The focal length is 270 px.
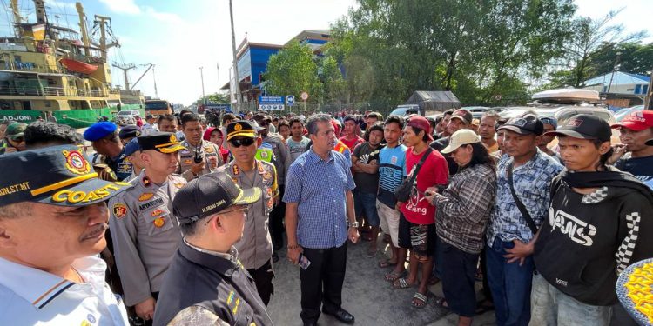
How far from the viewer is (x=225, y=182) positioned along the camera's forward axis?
4.49 feet

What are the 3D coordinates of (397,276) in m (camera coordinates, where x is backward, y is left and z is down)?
(-3.65, -0.96, 1.55)

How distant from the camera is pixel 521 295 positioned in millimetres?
2383

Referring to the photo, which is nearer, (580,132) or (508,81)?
(580,132)

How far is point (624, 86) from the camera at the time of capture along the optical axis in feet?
115

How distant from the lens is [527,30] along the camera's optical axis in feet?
67.6

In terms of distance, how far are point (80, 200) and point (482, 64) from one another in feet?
87.2

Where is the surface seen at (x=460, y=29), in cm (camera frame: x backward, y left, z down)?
(-2039, -1015, -1011)

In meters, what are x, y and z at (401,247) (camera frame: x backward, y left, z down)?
(-3.51, -0.98, 1.10)

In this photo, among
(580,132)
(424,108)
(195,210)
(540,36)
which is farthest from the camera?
(540,36)

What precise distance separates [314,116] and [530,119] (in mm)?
1958

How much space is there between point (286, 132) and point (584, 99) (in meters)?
11.1

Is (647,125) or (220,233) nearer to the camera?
(220,233)

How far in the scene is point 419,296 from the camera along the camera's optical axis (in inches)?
126

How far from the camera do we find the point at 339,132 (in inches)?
271

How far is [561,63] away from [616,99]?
9025mm

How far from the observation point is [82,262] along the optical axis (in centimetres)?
118

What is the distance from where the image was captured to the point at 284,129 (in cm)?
640

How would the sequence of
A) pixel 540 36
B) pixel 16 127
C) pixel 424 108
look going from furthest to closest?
pixel 540 36, pixel 424 108, pixel 16 127

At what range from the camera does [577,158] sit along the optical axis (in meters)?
1.84

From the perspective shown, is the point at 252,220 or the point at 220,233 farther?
the point at 252,220

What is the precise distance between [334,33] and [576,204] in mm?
26706

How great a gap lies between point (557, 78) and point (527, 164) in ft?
109
